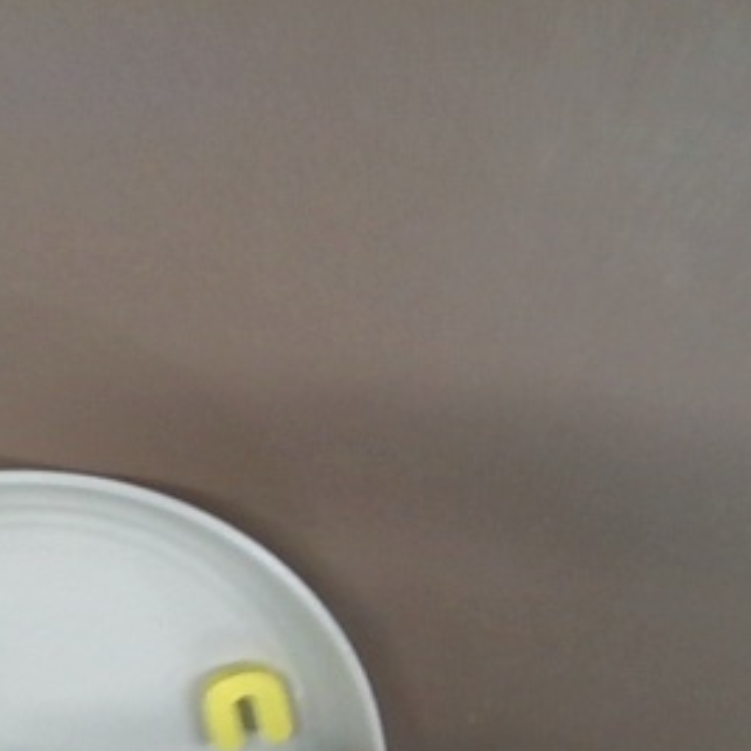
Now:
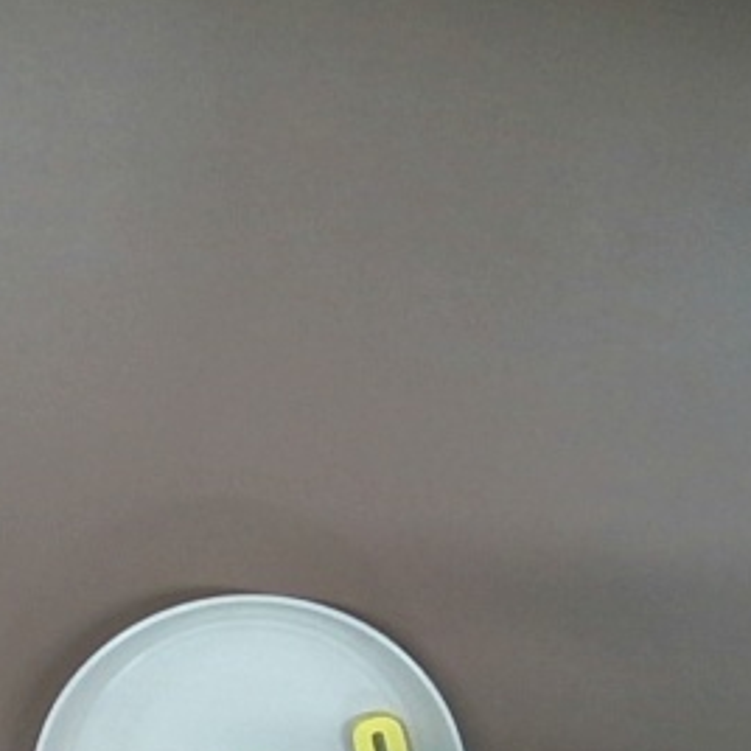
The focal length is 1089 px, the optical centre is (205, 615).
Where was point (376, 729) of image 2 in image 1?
[244, 691]
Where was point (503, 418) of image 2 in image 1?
[466, 170]
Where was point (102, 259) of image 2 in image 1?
out of view
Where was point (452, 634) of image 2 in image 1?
[366, 538]
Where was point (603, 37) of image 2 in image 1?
out of view
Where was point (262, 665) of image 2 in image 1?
[55, 588]
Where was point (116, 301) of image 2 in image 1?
out of view
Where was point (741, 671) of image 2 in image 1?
out of view
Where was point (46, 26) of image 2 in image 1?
out of view
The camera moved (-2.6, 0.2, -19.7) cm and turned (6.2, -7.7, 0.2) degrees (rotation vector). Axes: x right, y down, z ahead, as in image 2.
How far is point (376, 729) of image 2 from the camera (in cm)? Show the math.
Same point in image 1: (244, 691)
Lens distortion: small
Corrected for the turn = (244, 691) rotated by (-6.2, 7.7, -0.2) degrees = (394, 813)
Shift in y = 813 - 729 = 84 px
Pixels from centre = 813 - 615 = 198 px
Depth = (focal length * move down - pixels from centre * move ahead) / shift = (1089 * 0.2 - 198 * (-19.7)) / 84 = (217.8 - (-3900.6)) / 84 = 4118.4 / 84 = 49.0 cm
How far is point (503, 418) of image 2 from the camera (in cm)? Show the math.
Same point in image 1: (466, 170)
Lens distortion: small
Corrected for the turn = (466, 170) rotated by (-6.2, 7.7, -0.2) degrees = (612, 286)
Shift in y = 286 - 418 = -132 px
Pixels from centre = 286 - 615 = -329 px
Depth = (focal length * move down - pixels from centre * move ahead) / shift = (1089 * 0.2 - (-329) * (-19.7)) / (-132) = (217.8 - 6481.3) / (-132) = -6263.5 / (-132) = 47.5 cm
